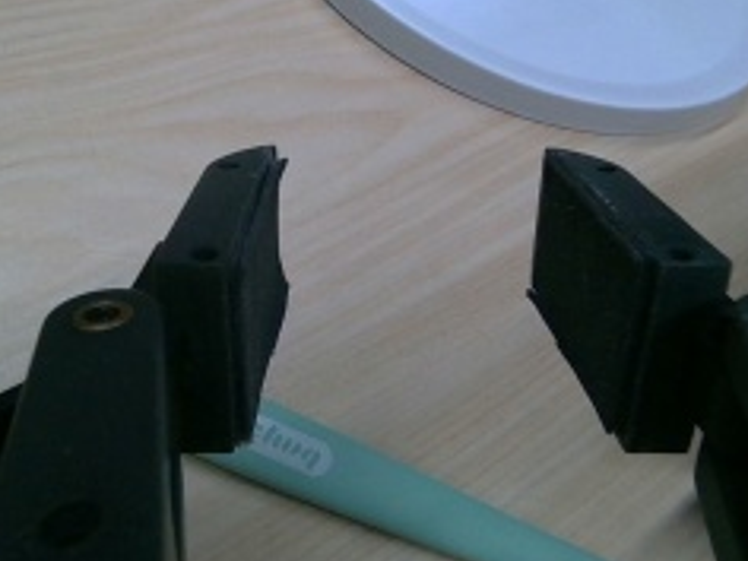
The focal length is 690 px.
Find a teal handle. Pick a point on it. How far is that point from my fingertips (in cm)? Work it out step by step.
Where the fingertips would meet: at (425, 218), depth ≈ 11.2 cm
Teal handle: at (305, 461), depth ≈ 13.4 cm
Ahead = object depth - fingertip depth = 13.4 - 11.2 = 2.2 cm
Right of the fingertips ≈ -2.1 cm
Down from the fingertips ≈ 4.8 cm
Straight-line distance = sqrt(ahead^2 + right^2 + down^2) = sqrt(2.2^2 + (-2.1)^2 + 4.8^2) = 5.7 cm
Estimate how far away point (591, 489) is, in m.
0.154
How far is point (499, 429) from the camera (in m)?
0.156
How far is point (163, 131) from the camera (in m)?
0.178
